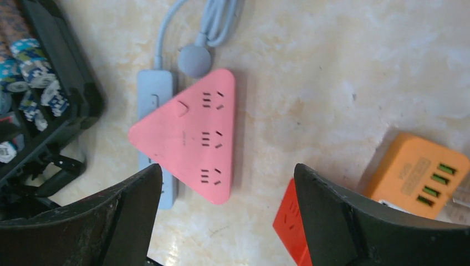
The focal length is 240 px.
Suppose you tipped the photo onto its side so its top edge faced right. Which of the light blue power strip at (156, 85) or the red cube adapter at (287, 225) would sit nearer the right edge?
the light blue power strip
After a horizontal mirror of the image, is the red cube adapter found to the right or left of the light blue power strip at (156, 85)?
left
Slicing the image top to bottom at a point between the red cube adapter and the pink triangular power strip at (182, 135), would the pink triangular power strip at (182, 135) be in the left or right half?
left
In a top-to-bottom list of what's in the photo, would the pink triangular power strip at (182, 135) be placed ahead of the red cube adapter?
yes
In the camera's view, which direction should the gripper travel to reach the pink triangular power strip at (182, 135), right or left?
left
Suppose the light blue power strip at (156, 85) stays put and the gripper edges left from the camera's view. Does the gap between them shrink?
yes
